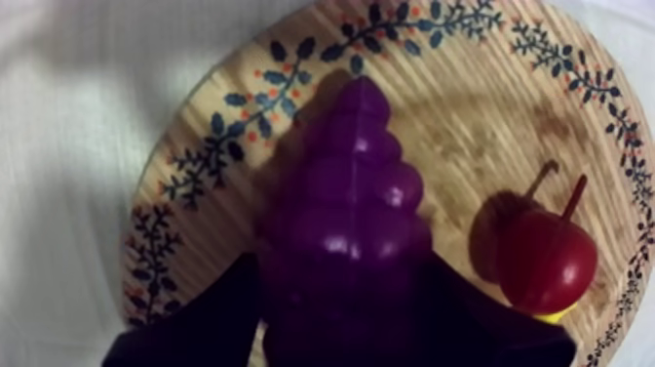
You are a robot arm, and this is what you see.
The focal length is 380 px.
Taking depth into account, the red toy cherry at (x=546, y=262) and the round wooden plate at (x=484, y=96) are 76 millimetres apart.
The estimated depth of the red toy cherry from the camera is 135 millimetres.
